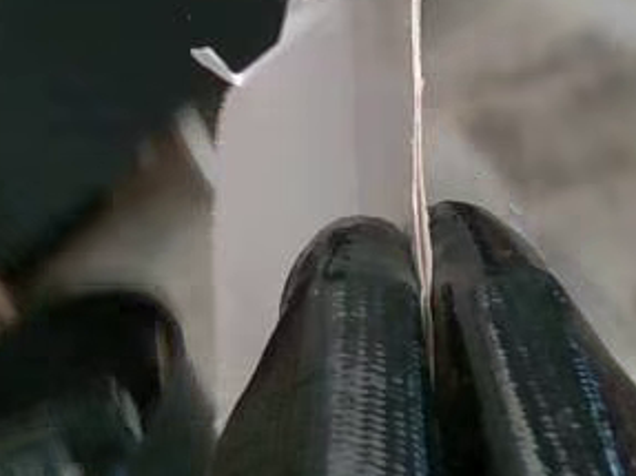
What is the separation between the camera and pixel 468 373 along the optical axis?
0.223ft

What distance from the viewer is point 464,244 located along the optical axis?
8.4 centimetres

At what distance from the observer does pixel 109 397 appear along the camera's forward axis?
1.088 m

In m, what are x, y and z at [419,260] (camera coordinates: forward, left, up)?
(0.086, -0.010, -0.002)

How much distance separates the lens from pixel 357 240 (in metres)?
0.081

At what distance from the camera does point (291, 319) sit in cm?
7.1

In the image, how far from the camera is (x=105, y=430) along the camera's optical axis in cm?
106.6

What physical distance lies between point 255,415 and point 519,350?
0.020 metres

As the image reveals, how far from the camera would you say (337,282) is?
7.3 centimetres

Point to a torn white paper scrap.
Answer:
[333, 91]

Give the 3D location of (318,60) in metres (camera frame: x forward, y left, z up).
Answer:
(0.155, 0.000, 0.031)

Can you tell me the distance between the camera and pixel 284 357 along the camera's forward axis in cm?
6.7
